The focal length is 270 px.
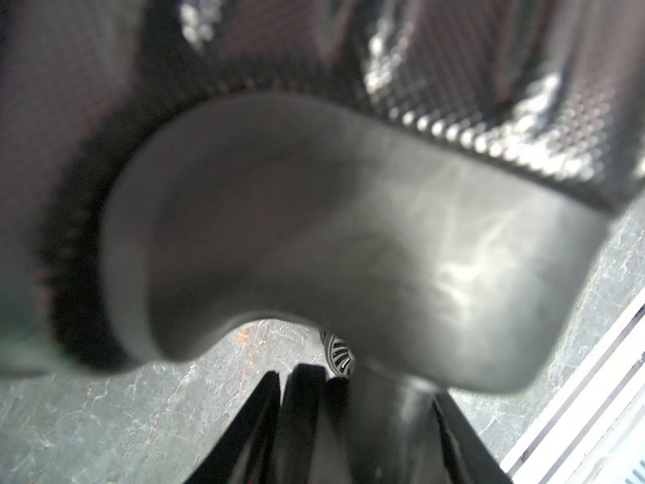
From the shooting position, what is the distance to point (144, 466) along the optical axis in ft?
0.84

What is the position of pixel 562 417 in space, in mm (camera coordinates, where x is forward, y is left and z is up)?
(248, -235, -160)

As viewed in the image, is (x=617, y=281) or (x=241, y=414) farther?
(x=617, y=281)

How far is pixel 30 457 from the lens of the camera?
10.25 inches

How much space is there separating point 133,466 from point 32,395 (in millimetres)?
105

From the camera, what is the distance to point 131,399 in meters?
0.26

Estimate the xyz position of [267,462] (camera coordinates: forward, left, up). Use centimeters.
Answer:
(6.3, 1.2, -4.6)

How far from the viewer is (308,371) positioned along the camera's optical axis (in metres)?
0.08

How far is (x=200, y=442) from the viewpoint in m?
0.26

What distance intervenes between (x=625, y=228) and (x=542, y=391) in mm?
168

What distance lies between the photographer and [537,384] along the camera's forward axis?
9.66 inches

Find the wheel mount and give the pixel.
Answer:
[373, 251]

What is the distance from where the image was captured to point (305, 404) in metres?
0.07

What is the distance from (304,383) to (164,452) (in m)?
0.27

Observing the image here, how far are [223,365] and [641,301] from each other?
40.4cm

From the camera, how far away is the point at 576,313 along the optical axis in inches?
9.55

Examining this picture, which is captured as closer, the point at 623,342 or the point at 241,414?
the point at 241,414
